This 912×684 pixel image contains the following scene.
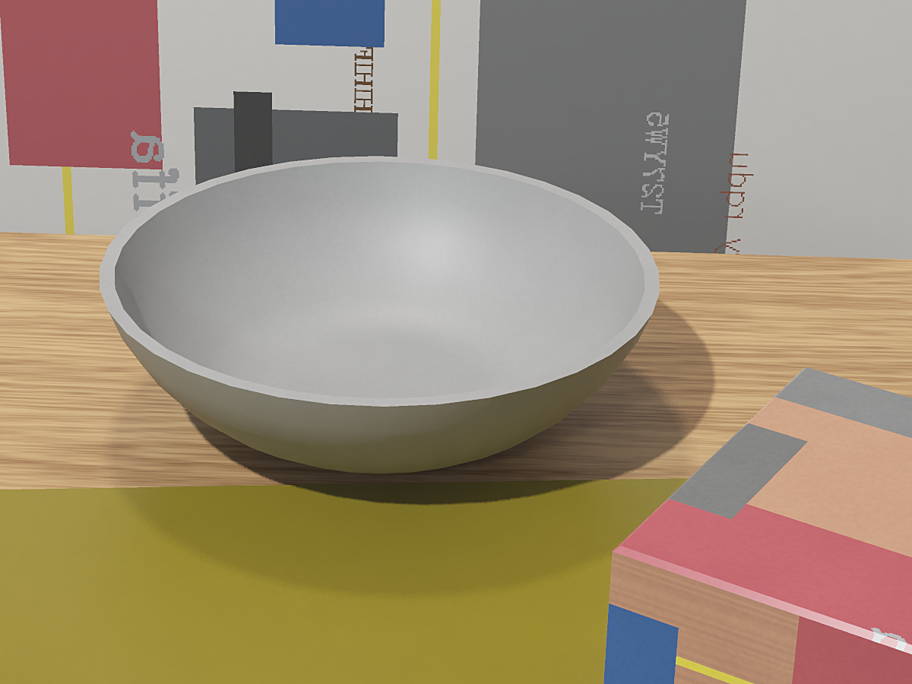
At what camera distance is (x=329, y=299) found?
54.2 cm

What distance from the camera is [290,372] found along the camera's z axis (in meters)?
0.520

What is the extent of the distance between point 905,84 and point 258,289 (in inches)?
14.41

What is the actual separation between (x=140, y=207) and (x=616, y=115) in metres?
0.168

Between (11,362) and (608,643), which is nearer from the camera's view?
(608,643)

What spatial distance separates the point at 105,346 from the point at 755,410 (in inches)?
5.53

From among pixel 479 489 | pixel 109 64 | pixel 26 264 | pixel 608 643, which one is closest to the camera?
pixel 608 643

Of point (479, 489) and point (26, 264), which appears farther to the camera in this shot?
point (26, 264)

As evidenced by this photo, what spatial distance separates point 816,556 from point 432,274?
0.722 ft

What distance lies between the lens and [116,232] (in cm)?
86.9

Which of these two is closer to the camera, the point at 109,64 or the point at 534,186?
the point at 534,186

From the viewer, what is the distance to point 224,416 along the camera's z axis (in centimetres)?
46.8

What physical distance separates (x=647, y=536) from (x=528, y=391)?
121mm

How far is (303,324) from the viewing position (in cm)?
53.7

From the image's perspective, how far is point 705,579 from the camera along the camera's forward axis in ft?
1.088

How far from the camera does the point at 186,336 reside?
0.516m

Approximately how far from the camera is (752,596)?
328 millimetres

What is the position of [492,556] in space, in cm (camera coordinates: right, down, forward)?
(0.7, 4.0, 46.7)

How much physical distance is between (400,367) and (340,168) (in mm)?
52

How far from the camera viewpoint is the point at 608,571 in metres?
0.463

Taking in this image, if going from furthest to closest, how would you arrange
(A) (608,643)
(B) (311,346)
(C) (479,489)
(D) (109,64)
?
(D) (109,64)
(B) (311,346)
(C) (479,489)
(A) (608,643)

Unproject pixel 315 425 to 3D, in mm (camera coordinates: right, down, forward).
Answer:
(-26, 15, 457)

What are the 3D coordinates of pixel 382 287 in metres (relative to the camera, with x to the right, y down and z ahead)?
(-0.016, -0.012, 0.545)
